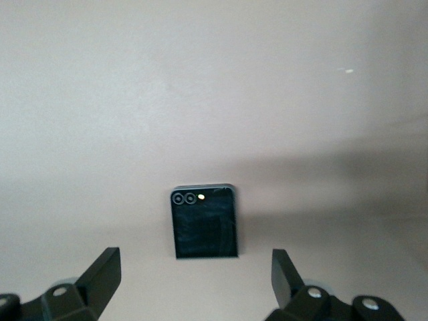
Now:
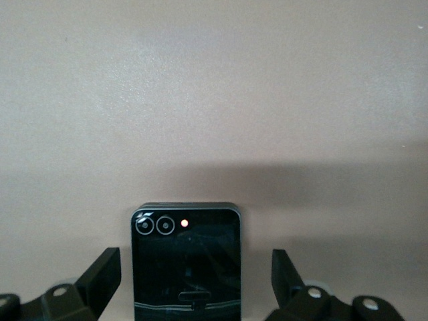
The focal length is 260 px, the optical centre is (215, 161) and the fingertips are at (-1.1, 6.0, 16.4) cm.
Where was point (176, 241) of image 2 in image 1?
[197, 207]
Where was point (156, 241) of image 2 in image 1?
[185, 208]
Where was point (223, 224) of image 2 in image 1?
[225, 196]
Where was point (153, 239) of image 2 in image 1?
[183, 207]
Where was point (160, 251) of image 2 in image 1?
[188, 214]
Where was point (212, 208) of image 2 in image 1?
[217, 187]
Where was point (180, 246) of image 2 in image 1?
[200, 210]
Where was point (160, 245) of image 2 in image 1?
[187, 210]
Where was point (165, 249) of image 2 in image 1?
[191, 212]
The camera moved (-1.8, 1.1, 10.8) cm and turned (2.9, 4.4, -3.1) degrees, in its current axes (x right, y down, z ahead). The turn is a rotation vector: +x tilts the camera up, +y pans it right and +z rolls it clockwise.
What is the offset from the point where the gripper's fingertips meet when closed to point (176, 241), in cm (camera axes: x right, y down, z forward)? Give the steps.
In image 1: (197, 207)
Lens distortion: small
With the camera's turn undone = (197, 207) rotated by (-2.9, -4.4, 3.1) degrees = (174, 220)
Disparity in y = 220 - 241 = -21 px
Pixels from centre = 220 - 161 = 59 px
Depth = (focal length · move down - pixels from centre · move ahead) / disparity = (260 · 1.1 - 59 · 10.8) / (-21) = (286 - 637.2) / (-21) = -351.2 / (-21) = 16.7 cm
Right of the camera = (x - centre x) · depth / focal length = (176 - 215) · 16.7 / 260 = -2.5 cm
Down from the camera = (y - centre y) · depth / focal length = (241 - 161) · 16.7 / 260 = 5.1 cm
From the fingertips = (right, down, depth) - fingertips = (-2.5, 5.1, 16.7) - (-1.1, 6.0, 16.4) = (-1.4, -0.9, 0.3) cm
Between the fingers? yes
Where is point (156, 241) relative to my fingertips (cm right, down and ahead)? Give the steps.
In image 1: (185, 208)
Lens distortion: small
With the camera's turn undone = (185, 208) rotated by (-2.9, -4.4, 3.1) degrees = (161, 220)
Disparity in y = 220 - 241 = -21 px
Pixels from centre = 220 - 161 = 59 px
Depth = (focal length · move down - pixels from centre · move ahead) / disparity = (260 · 1.1 - 59 · 10.8) / (-21) = (286 - 637.2) / (-21) = -351.2 / (-21) = 16.7 cm
Right of the camera = (x - centre x) · depth / focal length = (156 - 215) · 16.7 / 260 = -3.8 cm
Down from the camera = (y - centre y) · depth / focal length = (241 - 161) · 16.7 / 260 = 5.1 cm
From the fingertips = (right, down, depth) - fingertips = (-3.8, 5.1, 16.7) - (-1.1, 6.0, 16.4) = (-2.7, -0.9, 0.3) cm
Between the fingers? maybe
